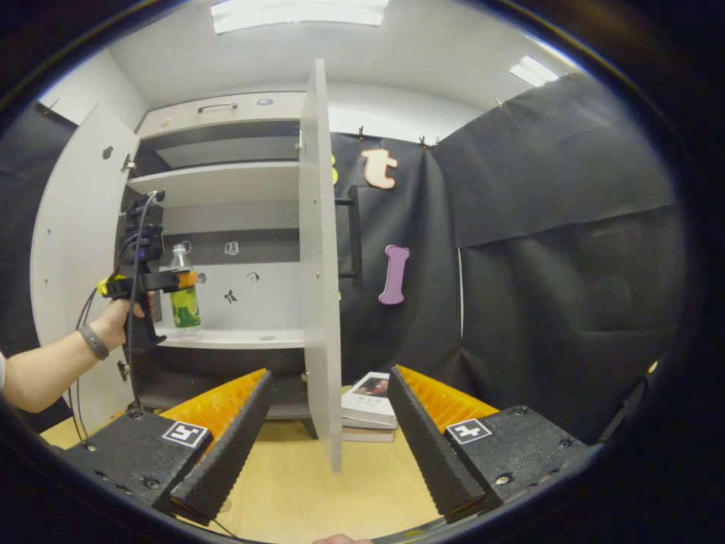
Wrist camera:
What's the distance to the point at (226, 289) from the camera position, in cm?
About 69.3cm.
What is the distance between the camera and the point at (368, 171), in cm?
About 109.6cm.
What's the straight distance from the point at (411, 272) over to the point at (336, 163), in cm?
About 68.9cm.
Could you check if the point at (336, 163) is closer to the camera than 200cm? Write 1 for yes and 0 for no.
1
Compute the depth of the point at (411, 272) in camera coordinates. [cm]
About 110.6cm.
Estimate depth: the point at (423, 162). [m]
About 1.178m.
